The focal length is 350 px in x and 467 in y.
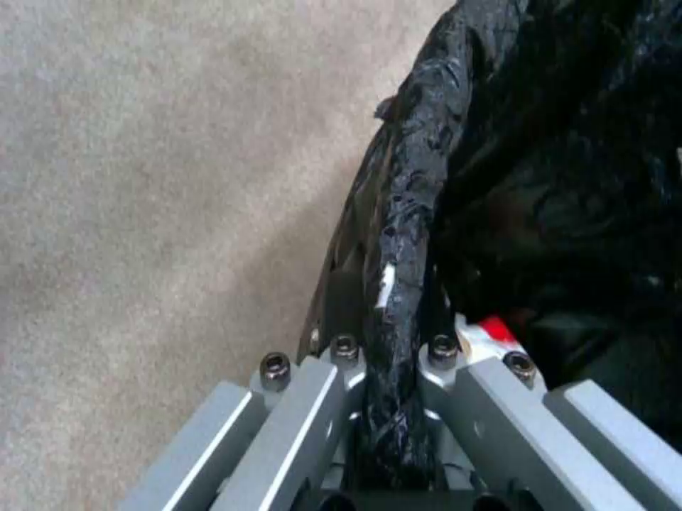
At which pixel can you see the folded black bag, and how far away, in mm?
(401, 233), 102 mm

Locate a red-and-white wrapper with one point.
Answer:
[489, 331]

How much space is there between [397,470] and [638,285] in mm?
187

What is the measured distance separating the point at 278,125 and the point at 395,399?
0.300 meters

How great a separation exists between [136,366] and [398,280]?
243 mm

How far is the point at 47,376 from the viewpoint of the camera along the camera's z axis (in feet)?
0.779

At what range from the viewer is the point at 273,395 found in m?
0.091

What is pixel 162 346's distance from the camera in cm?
27.1

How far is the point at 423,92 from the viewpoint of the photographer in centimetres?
11.6

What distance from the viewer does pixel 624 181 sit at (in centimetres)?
18.4

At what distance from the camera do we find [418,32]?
0.471 meters

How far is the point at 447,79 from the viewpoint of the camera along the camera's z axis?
0.119m

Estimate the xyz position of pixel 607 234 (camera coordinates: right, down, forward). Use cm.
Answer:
(15.0, -1.0, 19.6)

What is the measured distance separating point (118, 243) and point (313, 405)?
0.258 meters

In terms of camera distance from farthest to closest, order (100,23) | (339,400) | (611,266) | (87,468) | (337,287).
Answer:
(100,23) → (87,468) → (611,266) → (337,287) → (339,400)

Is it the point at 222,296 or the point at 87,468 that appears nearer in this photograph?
the point at 87,468

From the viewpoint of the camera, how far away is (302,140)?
360 millimetres

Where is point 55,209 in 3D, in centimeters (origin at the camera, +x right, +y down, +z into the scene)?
(-21.2, -2.7, 25.5)

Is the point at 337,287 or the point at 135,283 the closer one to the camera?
the point at 337,287
